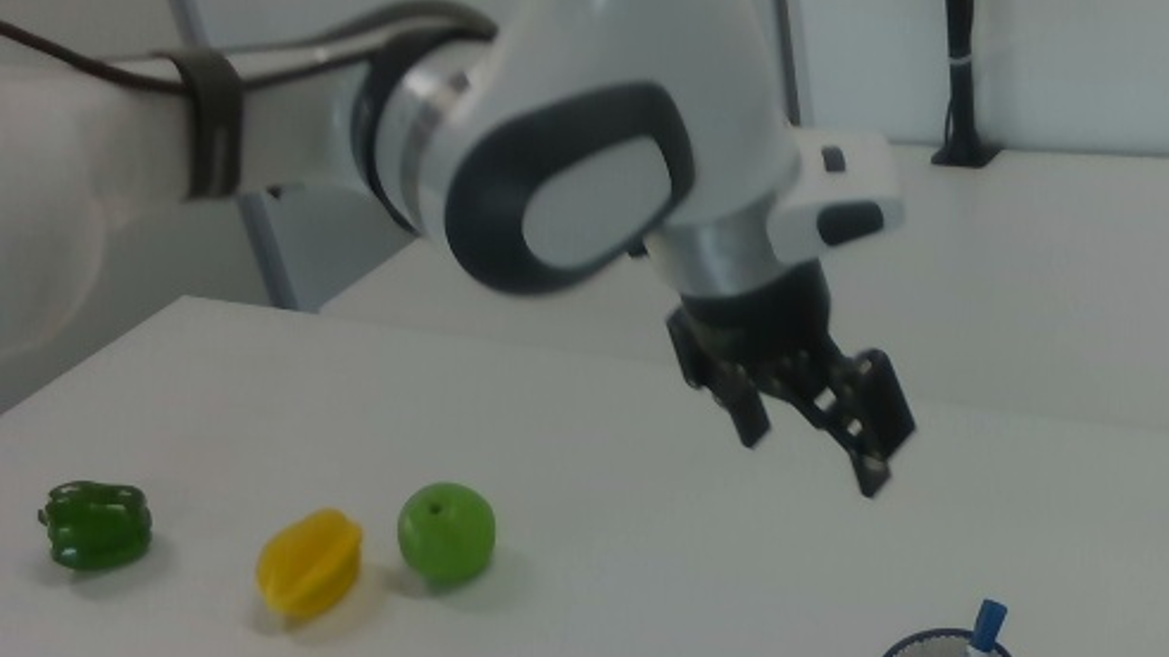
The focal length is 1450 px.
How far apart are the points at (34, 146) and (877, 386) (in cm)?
40.4
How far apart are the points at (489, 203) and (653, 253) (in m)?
0.127
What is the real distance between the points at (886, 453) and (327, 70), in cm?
33.3
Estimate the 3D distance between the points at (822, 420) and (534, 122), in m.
0.253
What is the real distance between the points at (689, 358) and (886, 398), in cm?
13.3
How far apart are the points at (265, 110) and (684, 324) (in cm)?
25.9
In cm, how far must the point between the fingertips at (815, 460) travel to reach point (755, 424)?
4.4
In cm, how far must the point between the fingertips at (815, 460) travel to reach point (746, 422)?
4.7
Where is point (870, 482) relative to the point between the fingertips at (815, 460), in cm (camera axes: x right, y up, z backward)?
2.9, -1.2, 4.1
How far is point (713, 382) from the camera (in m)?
0.842
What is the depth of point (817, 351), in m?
0.749
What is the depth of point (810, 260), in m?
0.724
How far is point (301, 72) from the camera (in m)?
0.639
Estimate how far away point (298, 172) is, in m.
0.657
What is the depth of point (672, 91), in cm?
61.4
